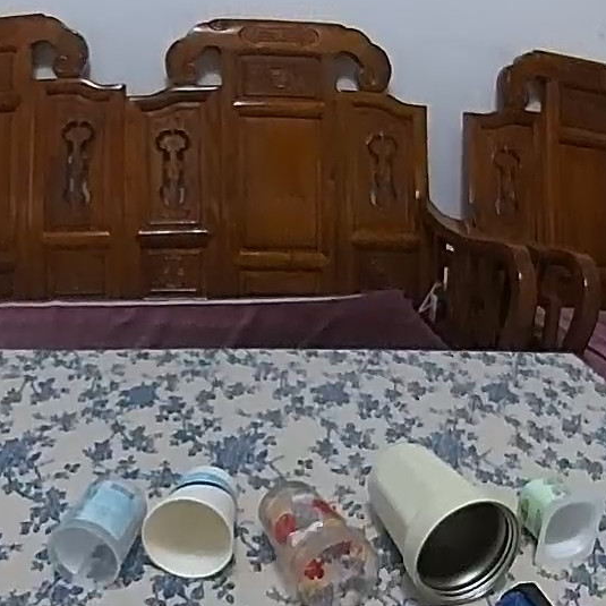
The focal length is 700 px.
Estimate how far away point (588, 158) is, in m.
1.522
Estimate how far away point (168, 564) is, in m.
0.538
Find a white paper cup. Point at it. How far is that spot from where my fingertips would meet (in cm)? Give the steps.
Where the fingertips would meet: pixel (211, 580), depth ≈ 13.1 cm
White paper cup: pixel (191, 521), depth ≈ 52.6 cm
Ahead = object depth - fingertip depth = 52.6 - 13.1 = 39.5 cm
Right of the fingertips ≈ -1.6 cm
Down from the fingertips ≈ 5.8 cm
Straight-line distance = sqrt(ahead^2 + right^2 + down^2) = sqrt(39.5^2 + (-1.6)^2 + 5.8^2) = 40.0 cm
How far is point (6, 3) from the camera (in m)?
1.432
